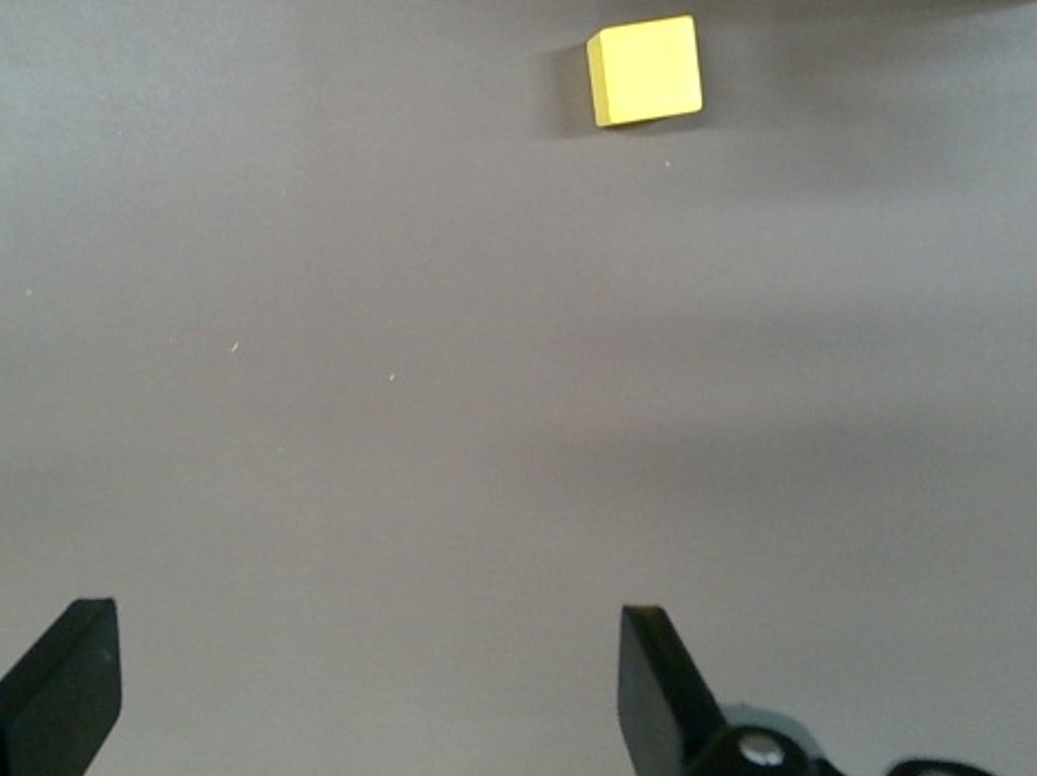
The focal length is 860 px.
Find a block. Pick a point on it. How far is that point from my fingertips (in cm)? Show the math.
Where the fingertips would meet: at (377, 627), depth ≈ 16.4 cm
Block: at (645, 73), depth ≈ 45.1 cm
Forward = object depth - fingertip depth = 45.1 - 16.4 = 28.7 cm
Right of the fingertips ≈ 12.3 cm
Down from the fingertips ≈ -18.8 cm
Distance = √(forward² + right² + down²) = √(28.7² + 12.3² + (-18.8)²) = 36.4 cm
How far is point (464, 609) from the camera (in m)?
0.563
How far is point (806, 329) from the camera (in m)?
0.527
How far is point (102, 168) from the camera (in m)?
0.515
